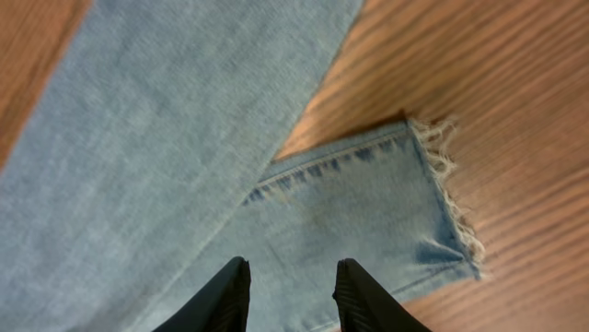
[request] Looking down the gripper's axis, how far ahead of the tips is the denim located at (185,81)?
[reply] 13.1 centimetres
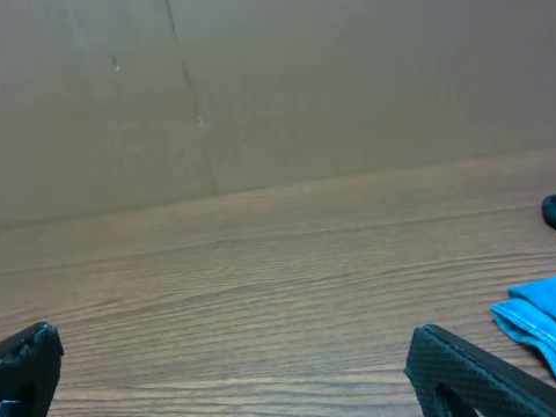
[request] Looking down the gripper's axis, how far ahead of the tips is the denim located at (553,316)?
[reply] 14.2 centimetres
